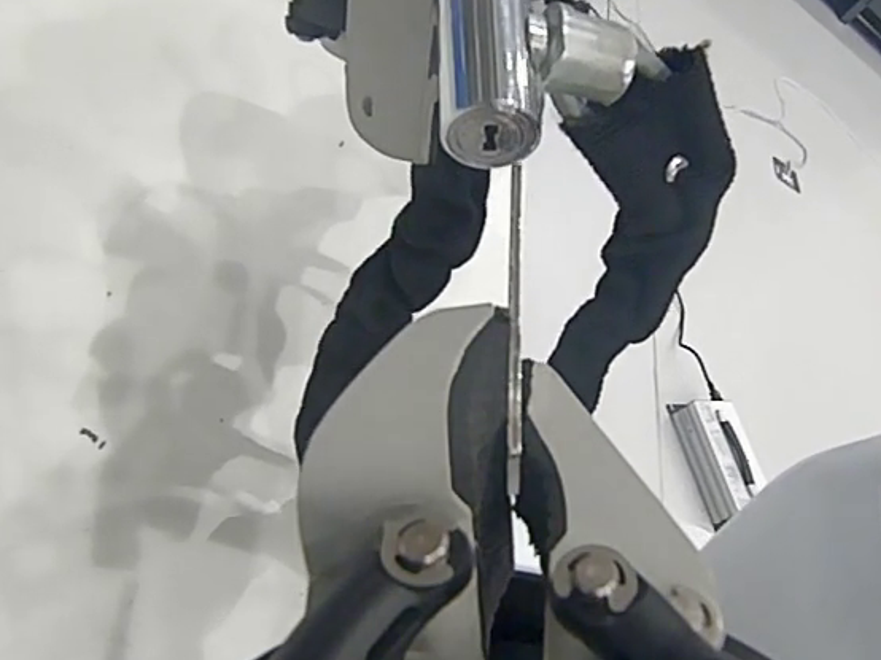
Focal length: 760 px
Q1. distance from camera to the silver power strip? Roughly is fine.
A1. The camera is 151 centimetres from the silver power strip.

